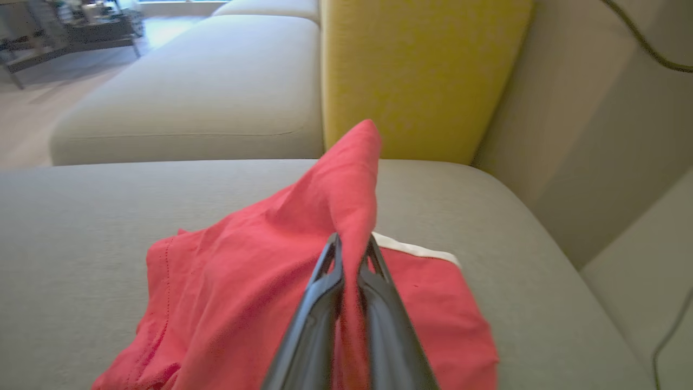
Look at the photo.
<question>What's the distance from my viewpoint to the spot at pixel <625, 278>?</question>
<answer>24.9 cm</answer>
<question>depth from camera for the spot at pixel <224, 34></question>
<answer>94.9 cm</answer>
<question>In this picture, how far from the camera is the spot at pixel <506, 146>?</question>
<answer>39.7 cm</answer>
